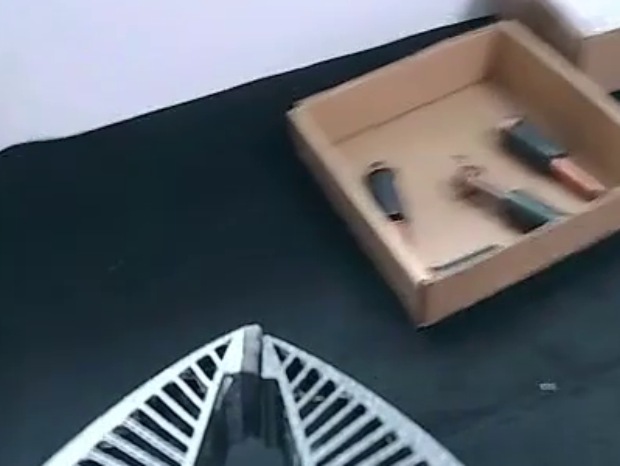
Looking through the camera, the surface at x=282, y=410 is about 11.1 cm away.
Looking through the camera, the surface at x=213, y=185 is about 44.0 cm away.
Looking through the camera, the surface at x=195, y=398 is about 11.0 cm away.
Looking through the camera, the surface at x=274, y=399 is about 11.6 cm away.
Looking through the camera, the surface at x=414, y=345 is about 35.6 cm away.
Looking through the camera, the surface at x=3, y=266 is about 40.3 cm away.
